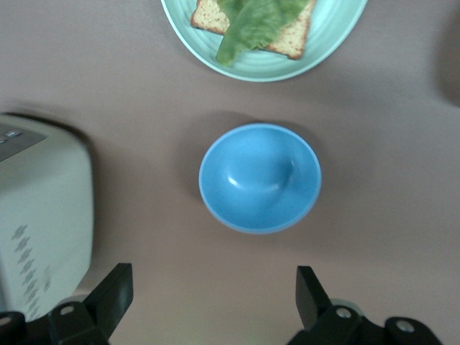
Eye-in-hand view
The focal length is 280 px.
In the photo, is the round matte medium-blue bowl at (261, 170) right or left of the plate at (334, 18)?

left

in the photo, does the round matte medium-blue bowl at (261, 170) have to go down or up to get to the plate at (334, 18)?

up

